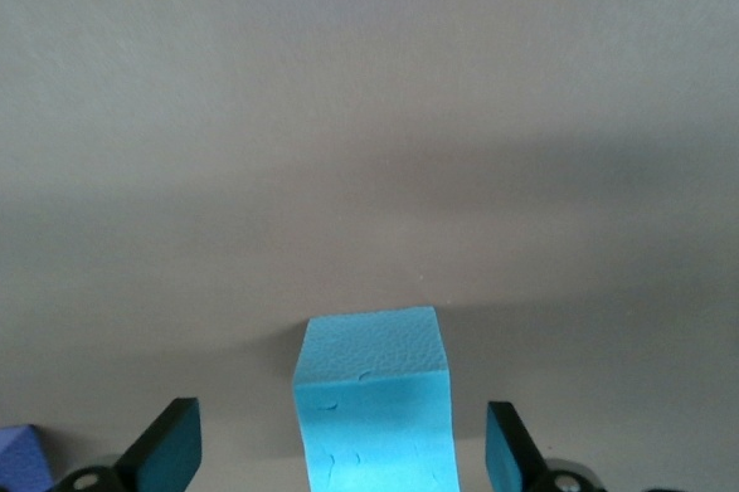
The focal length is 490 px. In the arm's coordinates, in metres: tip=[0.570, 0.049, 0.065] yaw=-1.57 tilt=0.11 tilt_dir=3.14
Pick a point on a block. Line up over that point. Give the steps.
Block: at (372, 393)
Spot straight below the gripper: (349, 389)
Gap right in the picture ≈ 0.008 m
Gap up in the picture ≈ -0.001 m
Picture right, in the arm's axes = (cos(yaw), sin(yaw)) = (cos(-1.57), sin(-1.57)) = (0.001, -1.000)
Picture up, in the arm's axes = (-sin(yaw), cos(yaw)) = (1.000, 0.001)
Move = gap right · picture right + gap up · picture up = 0.008 · (0.001, -1.000) + (-0.001) · (1.000, 0.001) = (-0.001, -0.008) m
New position = tip + move = (0.570, 0.049) + (-0.001, -0.008) = (0.569, 0.041) m
Distance to move = √((-0.001)² + (-0.008)²) = 0.008 m
Already lined up (within 0.02 m)? 0.008 < 0.02, so yes
